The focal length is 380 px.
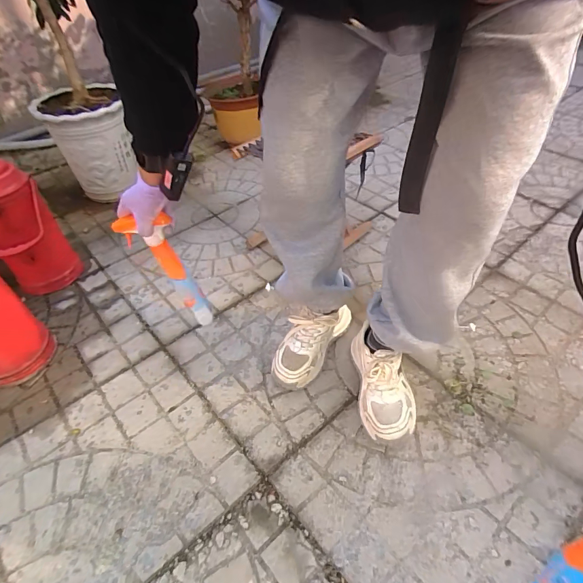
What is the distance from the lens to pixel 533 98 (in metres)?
0.411

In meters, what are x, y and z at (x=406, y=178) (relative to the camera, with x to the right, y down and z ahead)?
(0.160, -0.157, 0.522)

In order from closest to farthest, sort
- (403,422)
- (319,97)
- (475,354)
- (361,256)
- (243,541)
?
(319,97) < (243,541) < (403,422) < (475,354) < (361,256)

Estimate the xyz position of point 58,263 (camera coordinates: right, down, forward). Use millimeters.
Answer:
(-666, -79, 1097)

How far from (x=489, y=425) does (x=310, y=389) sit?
1.171 feet

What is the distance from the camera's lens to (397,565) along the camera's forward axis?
579 millimetres

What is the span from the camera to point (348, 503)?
64.8 centimetres

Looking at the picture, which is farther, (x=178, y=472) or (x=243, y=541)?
(x=178, y=472)

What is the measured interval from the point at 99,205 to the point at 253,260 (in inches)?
26.31

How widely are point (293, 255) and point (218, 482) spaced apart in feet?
1.421

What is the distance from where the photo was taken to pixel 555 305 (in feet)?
3.040

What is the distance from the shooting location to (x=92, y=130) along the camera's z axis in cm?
126.9

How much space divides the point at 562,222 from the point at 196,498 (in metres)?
1.292

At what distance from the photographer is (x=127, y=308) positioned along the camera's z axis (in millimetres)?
1016

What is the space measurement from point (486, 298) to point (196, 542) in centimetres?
84.5

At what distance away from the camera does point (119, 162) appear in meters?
1.368

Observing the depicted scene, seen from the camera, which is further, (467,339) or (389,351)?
(467,339)

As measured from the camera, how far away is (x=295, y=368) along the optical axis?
2.565 ft

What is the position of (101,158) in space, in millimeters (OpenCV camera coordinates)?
(-663, -465, 1339)

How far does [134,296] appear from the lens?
1.043m

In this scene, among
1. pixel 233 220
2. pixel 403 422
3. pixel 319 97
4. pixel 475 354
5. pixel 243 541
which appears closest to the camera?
pixel 319 97

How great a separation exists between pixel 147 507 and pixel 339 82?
2.444 ft

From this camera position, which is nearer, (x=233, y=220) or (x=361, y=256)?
(x=361, y=256)
